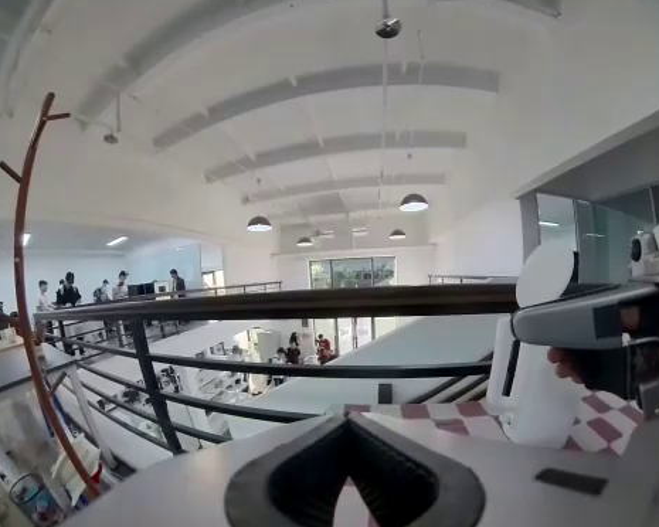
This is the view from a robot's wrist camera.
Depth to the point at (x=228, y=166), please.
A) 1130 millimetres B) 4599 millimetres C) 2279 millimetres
B)
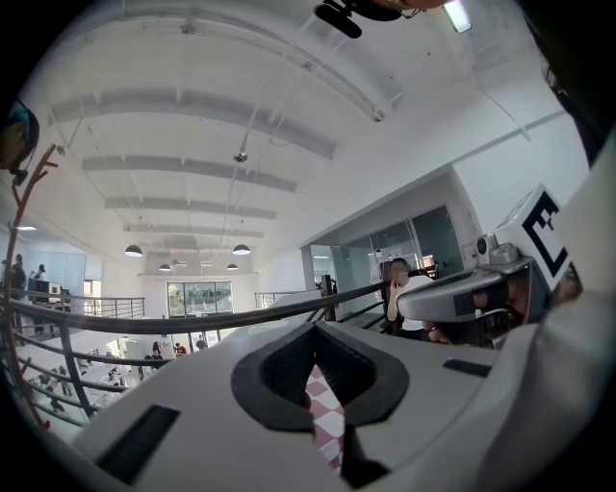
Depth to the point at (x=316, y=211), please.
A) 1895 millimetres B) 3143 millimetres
B)
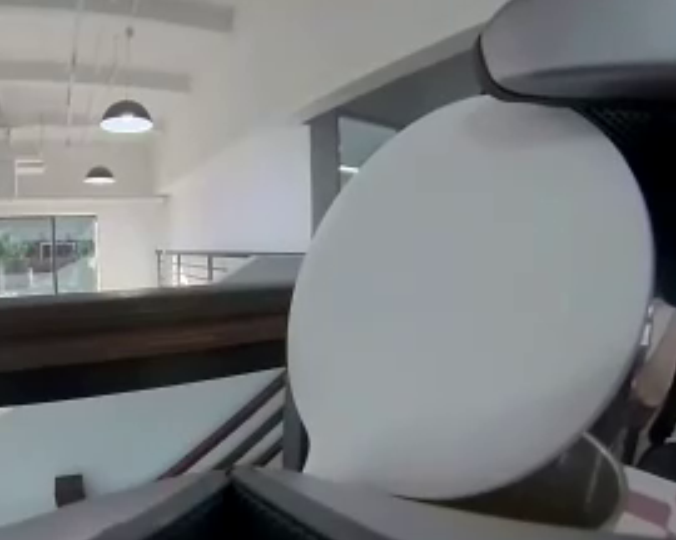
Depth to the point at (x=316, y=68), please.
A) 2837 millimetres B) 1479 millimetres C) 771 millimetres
A)
